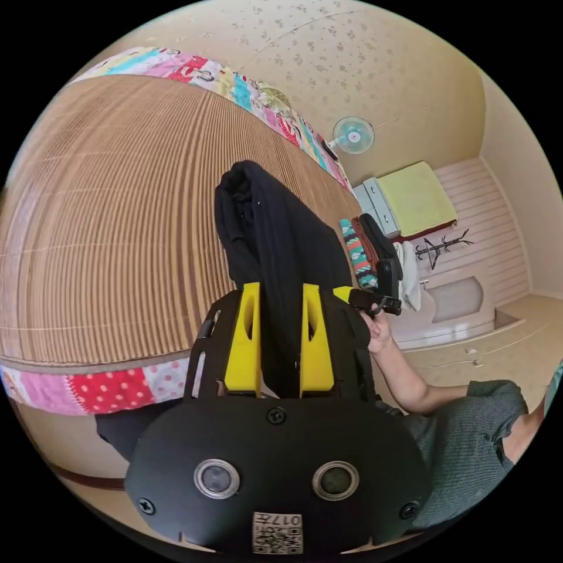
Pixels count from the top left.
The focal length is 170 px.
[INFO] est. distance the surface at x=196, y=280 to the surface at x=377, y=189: 226 centimeters
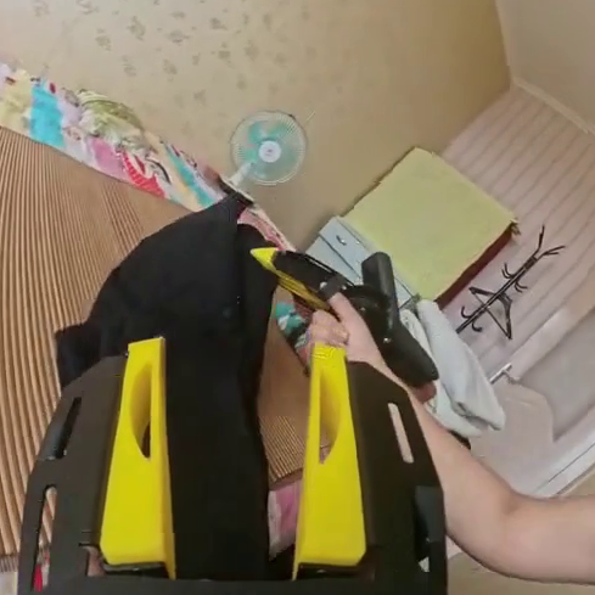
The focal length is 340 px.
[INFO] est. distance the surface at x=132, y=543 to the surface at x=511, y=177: 298 centimeters
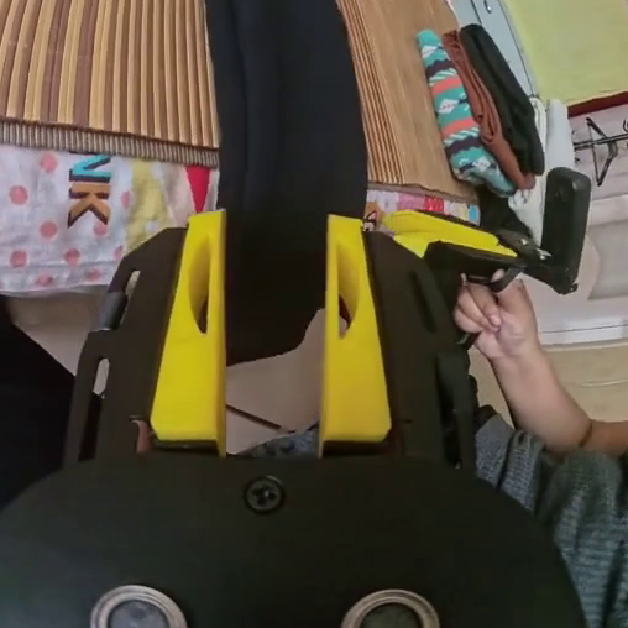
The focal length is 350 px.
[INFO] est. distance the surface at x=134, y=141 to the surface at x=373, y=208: 28 centimeters
